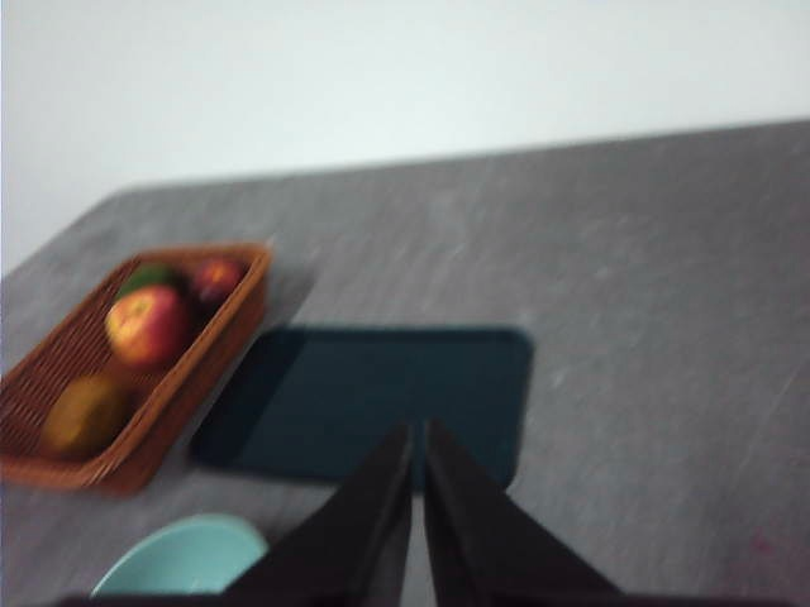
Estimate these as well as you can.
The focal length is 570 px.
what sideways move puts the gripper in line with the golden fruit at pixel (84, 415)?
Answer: 0.269 metres to the left
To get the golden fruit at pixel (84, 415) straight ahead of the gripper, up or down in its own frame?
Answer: down
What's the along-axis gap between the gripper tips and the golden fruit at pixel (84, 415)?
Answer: 0.297 metres
